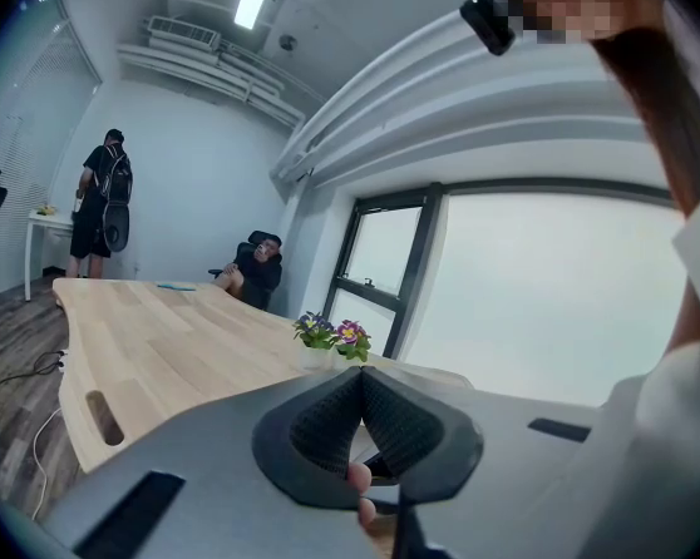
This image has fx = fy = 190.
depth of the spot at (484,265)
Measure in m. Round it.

0.94 meters

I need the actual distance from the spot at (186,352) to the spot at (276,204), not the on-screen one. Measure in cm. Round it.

245 centimeters

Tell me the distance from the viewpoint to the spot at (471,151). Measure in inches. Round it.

29 inches

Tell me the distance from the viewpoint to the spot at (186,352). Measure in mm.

340 millimeters

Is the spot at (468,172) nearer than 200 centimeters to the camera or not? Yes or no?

yes

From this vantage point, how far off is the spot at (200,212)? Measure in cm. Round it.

186 centimeters

